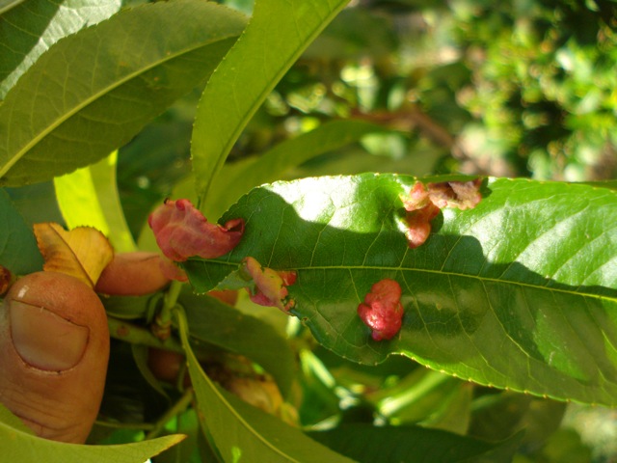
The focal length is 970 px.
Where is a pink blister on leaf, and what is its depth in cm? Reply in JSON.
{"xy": [192, 231], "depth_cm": 18.1}
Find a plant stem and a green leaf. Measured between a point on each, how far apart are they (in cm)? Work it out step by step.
Plant stem: pixel (140, 336), depth ~ 20.0 cm
Green leaf: pixel (281, 161), depth ~ 24.7 cm
Offset in the image plane ~ 4.8 cm
Depth offset = 24.7 - 20.0 = 4.7 cm
Total distance = sqrt(offset in the image plane**2 + depth offset**2) = sqrt(4.8**2 + 4.7**2) = 6.7 cm
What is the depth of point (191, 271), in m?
0.185
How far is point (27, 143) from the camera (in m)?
0.190
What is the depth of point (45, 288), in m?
0.176
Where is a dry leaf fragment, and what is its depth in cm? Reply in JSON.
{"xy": [73, 251], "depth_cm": 18.9}
